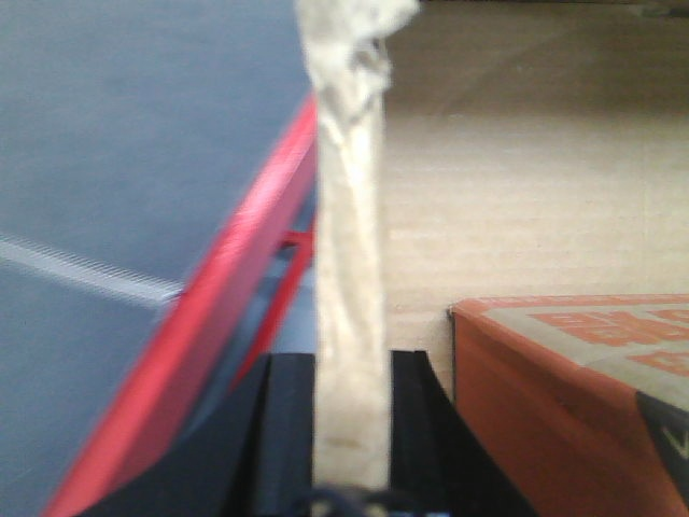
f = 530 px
### which is nearer, the orange-red printed box at (571, 377) or the carton at (517, 194)
Answer in a sentence.
The orange-red printed box sits closer.

### Give me the range from the camera to point (483, 65). Answer in a sentence.
The depth is 262 mm.

### Report the point-to-point distance between the orange-red printed box at (571, 377) and the carton at (517, 194). Tell me briefly.
Estimated: 136 mm.

### Which one is less deep in the scene, point (44, 330) or point (584, 133)? Answer in a sentence.
It looks like point (584, 133) is nearer.

### Please report the distance between the lens and point (582, 165). Tell me briefly.
Approximately 263 mm.

### Report the depth value at point (416, 407). Answer in a sentence.
Its depth is about 87 mm.

### Please tell me the depth of point (333, 352) as seen from the camera. Tell me briefly.
Close to 79 mm.

